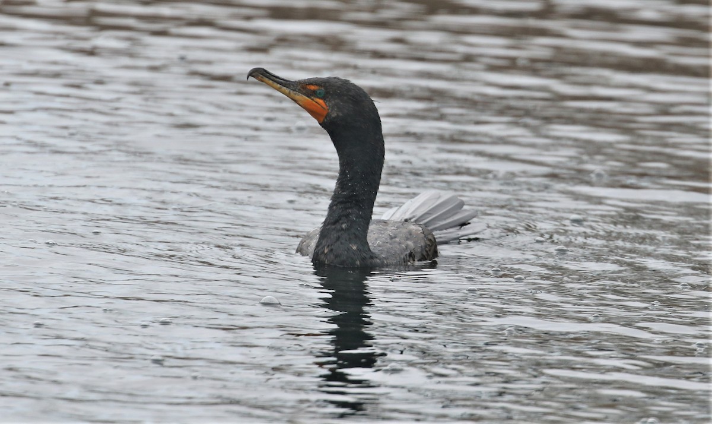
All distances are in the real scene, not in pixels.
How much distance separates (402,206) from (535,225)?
1.24m

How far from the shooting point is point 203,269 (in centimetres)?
1667

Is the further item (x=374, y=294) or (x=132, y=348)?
(x=374, y=294)

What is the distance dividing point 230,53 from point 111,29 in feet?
10.0

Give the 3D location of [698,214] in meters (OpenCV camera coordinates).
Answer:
(3.29, 0.02, 22.06)

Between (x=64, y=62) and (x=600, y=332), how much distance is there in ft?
67.7

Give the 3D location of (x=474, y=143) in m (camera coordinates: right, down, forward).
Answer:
(1.42, -0.82, 27.39)

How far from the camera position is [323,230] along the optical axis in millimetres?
17547

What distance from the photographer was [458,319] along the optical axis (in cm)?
1471

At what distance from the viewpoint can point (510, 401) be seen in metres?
11.8

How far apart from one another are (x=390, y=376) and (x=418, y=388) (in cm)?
35

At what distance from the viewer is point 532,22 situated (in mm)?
42969

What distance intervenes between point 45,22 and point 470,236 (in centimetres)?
2122

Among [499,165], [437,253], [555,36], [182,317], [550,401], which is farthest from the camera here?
[555,36]

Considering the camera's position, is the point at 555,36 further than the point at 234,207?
Yes

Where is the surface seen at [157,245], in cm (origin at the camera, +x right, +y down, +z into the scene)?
(-155, 26, 1784)

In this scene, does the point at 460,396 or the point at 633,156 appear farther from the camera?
the point at 633,156

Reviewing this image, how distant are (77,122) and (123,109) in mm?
1727

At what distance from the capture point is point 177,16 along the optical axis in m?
42.3

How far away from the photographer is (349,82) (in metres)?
17.3

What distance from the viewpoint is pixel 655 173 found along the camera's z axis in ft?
82.1

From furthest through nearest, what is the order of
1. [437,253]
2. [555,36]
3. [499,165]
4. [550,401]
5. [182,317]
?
[555,36] → [499,165] → [437,253] → [182,317] → [550,401]

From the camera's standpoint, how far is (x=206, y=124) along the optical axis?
91.5ft
